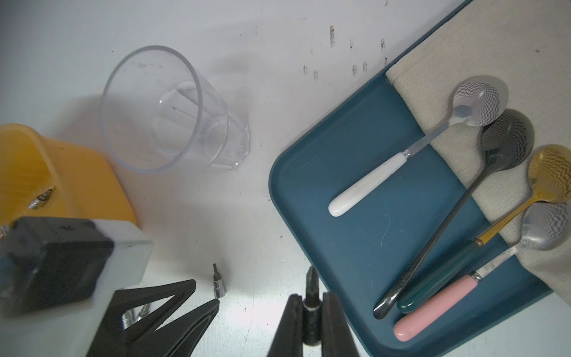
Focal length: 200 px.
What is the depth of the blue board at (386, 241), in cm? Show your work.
True span ≈ 15.4 cm
Opposite edges: (327, 286), (462, 184)
Span in the image = √((462 - 327)² + (286 - 184)²) = 169 px
Depth = focal length × true span / span in the image = 200 × 15.4 / 169 = 18.2 cm
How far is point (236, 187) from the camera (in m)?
0.22
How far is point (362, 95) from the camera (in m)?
0.20
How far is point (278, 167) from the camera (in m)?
0.21
